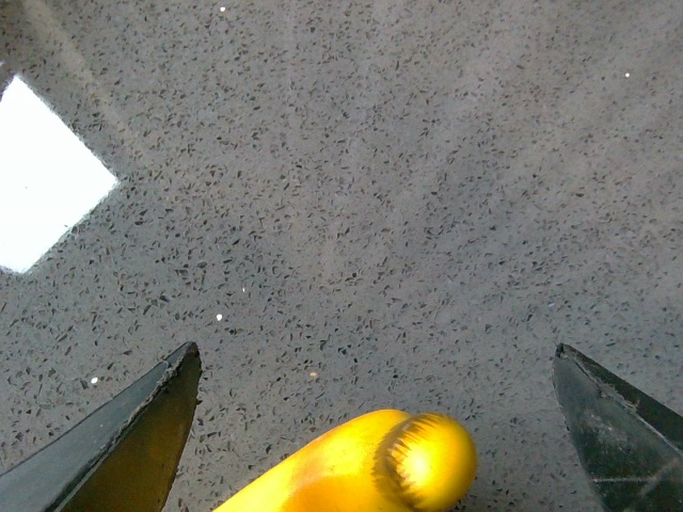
1. How far are the pincers' tips from the banana? Round it. Tell me briefly.
Distance from the claw tips to the banana is estimated at 0.03 m.
